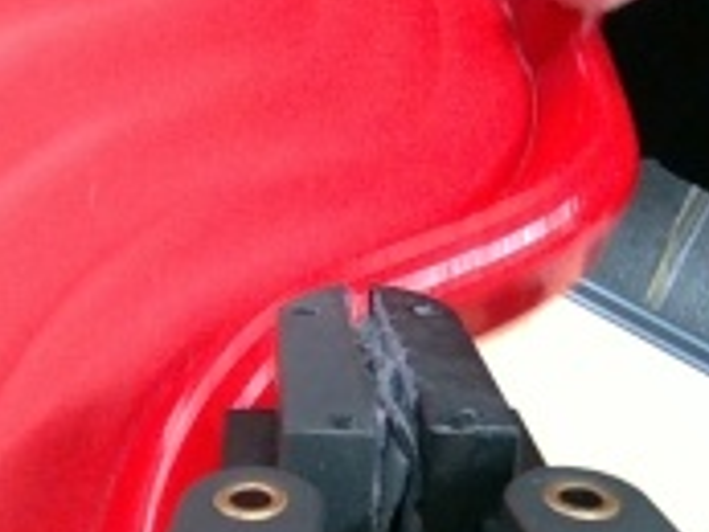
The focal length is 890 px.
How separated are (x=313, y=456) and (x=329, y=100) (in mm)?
102

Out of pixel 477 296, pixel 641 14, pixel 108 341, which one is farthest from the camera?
pixel 641 14

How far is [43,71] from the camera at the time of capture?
137 mm

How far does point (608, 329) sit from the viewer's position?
58.4 centimetres

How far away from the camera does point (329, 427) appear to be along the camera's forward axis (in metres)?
0.078

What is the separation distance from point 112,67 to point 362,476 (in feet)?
0.305

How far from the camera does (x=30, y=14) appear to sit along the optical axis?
0.139 metres

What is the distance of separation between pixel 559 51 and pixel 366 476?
0.469 feet

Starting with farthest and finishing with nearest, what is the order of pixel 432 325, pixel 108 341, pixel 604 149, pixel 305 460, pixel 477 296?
pixel 604 149
pixel 477 296
pixel 108 341
pixel 432 325
pixel 305 460

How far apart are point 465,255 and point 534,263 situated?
0.015 m

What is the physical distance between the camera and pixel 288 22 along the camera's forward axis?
16.8 cm

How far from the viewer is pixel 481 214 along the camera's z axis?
151 mm

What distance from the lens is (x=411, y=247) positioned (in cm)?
13.7

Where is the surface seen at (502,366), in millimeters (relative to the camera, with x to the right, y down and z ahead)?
(88, 62, 546)

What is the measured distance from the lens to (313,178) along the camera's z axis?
15.9 centimetres

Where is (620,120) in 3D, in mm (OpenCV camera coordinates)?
(51, -28, 181)

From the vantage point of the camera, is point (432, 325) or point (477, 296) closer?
point (432, 325)

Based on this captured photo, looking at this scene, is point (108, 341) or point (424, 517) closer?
point (424, 517)

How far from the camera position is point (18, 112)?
0.132 m

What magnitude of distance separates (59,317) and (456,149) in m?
0.089

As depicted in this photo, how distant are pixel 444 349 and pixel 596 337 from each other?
0.504 m

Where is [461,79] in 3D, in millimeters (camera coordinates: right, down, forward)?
(21, -38, 189)

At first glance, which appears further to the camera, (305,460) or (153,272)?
(153,272)
